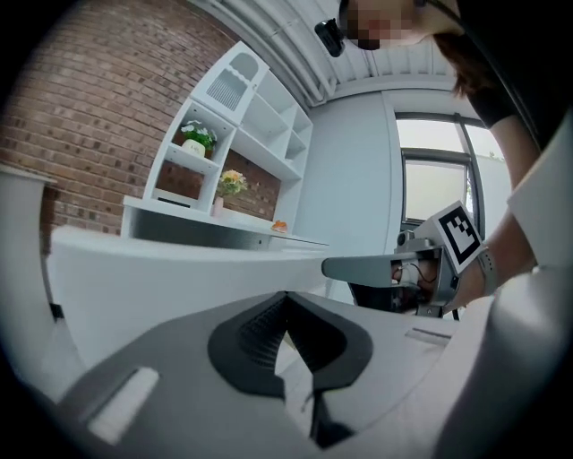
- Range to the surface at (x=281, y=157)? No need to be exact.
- 0.95 meters
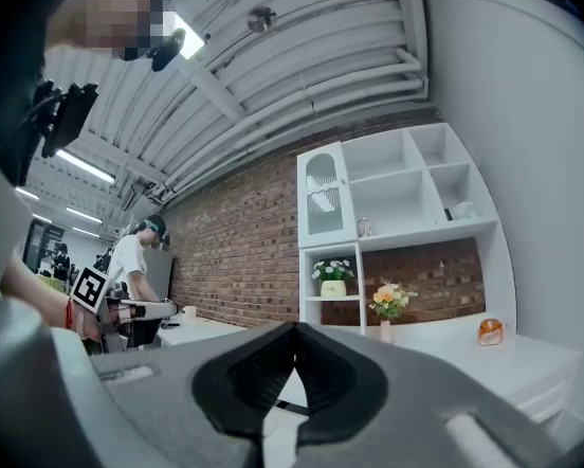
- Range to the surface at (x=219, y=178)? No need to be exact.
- 2.09 meters
